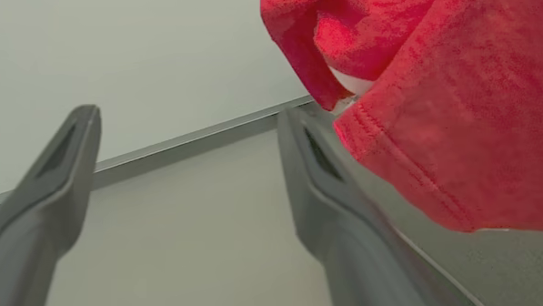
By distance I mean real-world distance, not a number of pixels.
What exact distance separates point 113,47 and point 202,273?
0.36 metres

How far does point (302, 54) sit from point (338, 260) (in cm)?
16.8

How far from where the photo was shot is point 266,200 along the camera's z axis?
0.79 metres

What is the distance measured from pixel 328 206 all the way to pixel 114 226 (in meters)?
0.69

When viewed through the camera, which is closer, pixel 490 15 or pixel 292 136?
pixel 292 136

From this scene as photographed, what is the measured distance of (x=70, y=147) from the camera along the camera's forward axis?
8.5 centimetres

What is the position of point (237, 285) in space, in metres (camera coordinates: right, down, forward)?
(-0.049, 0.189, 0.668)

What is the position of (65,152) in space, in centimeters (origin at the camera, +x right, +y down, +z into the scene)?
(-4.1, 0.0, 8.4)

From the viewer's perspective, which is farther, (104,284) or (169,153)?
(169,153)

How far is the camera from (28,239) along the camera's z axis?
2.65 inches

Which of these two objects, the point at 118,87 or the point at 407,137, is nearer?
the point at 407,137

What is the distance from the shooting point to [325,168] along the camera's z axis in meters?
0.09

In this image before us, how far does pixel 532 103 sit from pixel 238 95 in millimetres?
631

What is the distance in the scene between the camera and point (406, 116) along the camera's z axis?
0.676ft

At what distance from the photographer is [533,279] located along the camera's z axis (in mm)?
504

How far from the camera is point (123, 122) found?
0.68 m

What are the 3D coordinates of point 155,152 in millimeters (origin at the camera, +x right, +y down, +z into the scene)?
(-199, 0, 763)

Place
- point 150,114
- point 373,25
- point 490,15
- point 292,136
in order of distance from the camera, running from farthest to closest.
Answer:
1. point 150,114
2. point 373,25
3. point 490,15
4. point 292,136

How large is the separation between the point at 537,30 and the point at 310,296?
555 millimetres

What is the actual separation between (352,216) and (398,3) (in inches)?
5.60

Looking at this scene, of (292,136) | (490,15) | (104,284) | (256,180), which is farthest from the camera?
(256,180)

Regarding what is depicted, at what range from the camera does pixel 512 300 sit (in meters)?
0.53

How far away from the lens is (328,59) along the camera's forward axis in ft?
0.70
